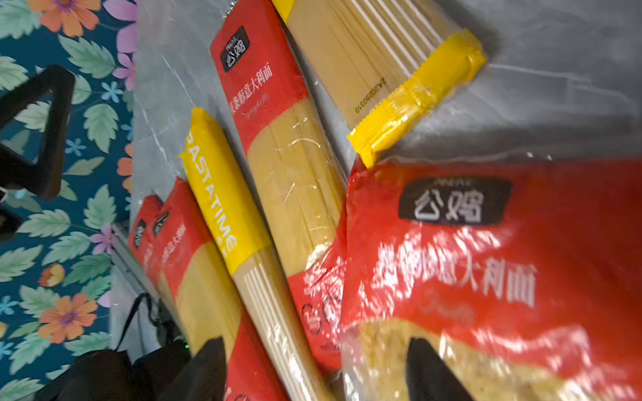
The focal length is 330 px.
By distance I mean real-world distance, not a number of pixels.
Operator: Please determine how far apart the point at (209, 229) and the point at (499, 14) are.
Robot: approx. 294 millimeters
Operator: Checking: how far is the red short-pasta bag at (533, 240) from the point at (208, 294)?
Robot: approx. 285 millimeters
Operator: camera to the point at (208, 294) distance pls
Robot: approx. 328 millimeters
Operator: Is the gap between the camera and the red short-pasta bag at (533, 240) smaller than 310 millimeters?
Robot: yes
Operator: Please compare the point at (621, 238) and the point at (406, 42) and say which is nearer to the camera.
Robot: the point at (621, 238)
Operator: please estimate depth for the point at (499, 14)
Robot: approx. 175 millimeters
